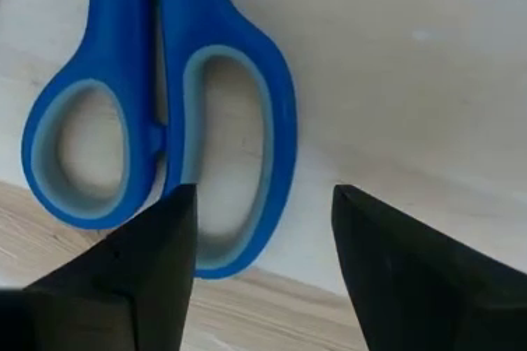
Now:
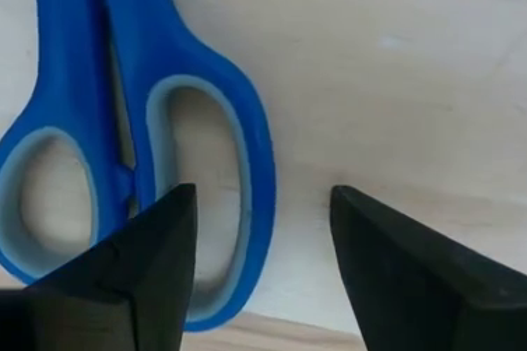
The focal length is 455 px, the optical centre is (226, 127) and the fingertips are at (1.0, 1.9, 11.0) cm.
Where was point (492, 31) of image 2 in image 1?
[524, 34]
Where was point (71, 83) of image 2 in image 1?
[116, 41]
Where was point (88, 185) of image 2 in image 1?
[123, 138]
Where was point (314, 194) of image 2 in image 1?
[331, 169]
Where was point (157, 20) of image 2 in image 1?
out of view
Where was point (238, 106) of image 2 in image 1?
[270, 81]
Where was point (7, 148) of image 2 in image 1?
[50, 96]
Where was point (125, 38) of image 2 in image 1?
[170, 4]
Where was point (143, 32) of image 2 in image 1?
[188, 1]
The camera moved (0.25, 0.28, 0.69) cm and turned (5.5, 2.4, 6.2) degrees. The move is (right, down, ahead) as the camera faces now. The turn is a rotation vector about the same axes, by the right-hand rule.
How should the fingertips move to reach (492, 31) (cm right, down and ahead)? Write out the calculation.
Match in image 1: (524, 34)
Lens distortion: small
Corrected for the turn = (524, 34) rotated by (-5.5, -2.4, -6.2) degrees = (484, 51)
Parallax in y = 51 - 31 = 20 px
Pixels from centre = 51 - 127 = -76 px
Depth = (focal length × move down - pixels from centre × move ahead) / parallax = (455 × 0.28 - (-76) × 0.69) / 20 = (127.4 - (-52.44)) / 20 = 179.84 / 20 = 9.0 cm
Right of the camera = (x - centre x) × depth / focal length = (492 - 226) × 9.0 / 455 = 5.3 cm
Down from the camera = (y - centre y) × depth / focal length = (31 - 127) × 9.0 / 455 = -1.9 cm
Offset = (right, down, depth) - fingertips = (5.3, -1.9, 9.0) - (1.0, 1.9, 11.0) = (4.3, -3.8, -2.0) cm
Between the fingers? no
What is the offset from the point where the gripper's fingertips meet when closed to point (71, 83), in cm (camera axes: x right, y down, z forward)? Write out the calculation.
Match in image 1: (116, 41)
Lens distortion: small
Corrected for the turn = (116, 41) rotated by (-5.5, -2.4, -6.2) degrees = (91, 98)
Parallax in x = 91 - 71 = 20 px
Pixels from centre = 91 - 226 = -135 px
Depth = (focal length × move right - pixels from centre × move ahead) / parallax = (455 × 0.25 - (-135) × 0.69) / 20 = (113.75 - (-93.15)) / 20 = 206.9 / 20 = 10.3 cm
Right of the camera = (x - centre x) × depth / focal length = (71 - 226) × 10.3 / 455 = -3.5 cm
Down from the camera = (y - centre y) × depth / focal length = (83 - 127) × 10.3 / 455 = -1.0 cm
Offset = (right, down, depth) - fingertips = (-3.5, -1.0, 10.3) - (1.0, 1.9, 11.0) = (-4.5, -2.9, -0.7) cm
Between the fingers? no
